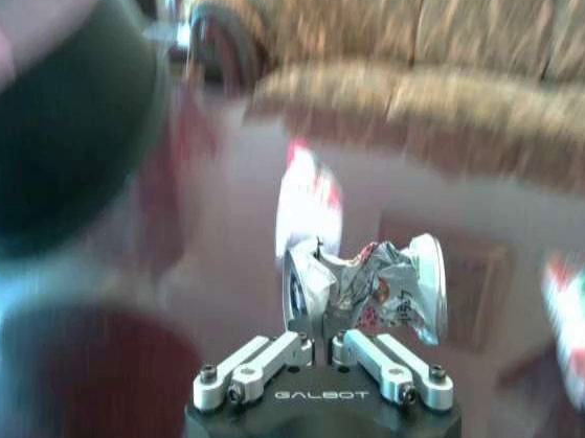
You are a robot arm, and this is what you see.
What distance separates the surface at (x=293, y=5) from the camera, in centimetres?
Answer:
That's 148.5 centimetres.
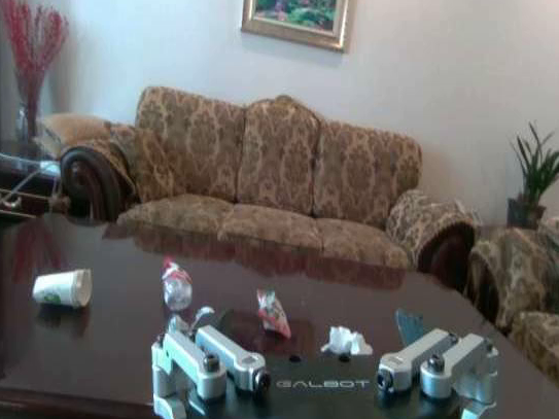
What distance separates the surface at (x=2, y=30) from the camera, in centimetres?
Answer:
That's 264.9 centimetres.
